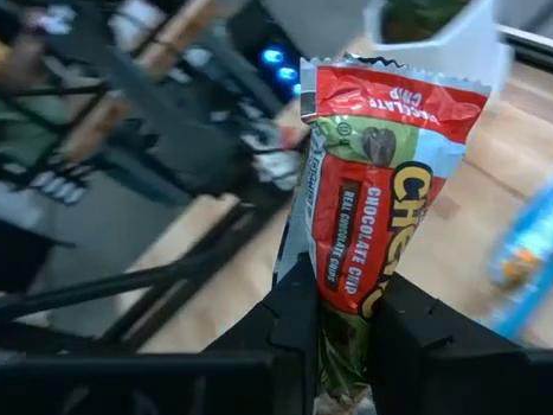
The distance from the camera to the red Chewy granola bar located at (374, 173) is 6.9 centimeters.
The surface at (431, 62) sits 38.6 centimeters from the camera.
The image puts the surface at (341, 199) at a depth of 7.3 centimeters.
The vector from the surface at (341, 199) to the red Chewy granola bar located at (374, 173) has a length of 0.8 centimeters.
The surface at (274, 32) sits 176.8 centimeters from the camera.
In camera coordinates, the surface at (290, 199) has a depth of 58.6 centimeters.
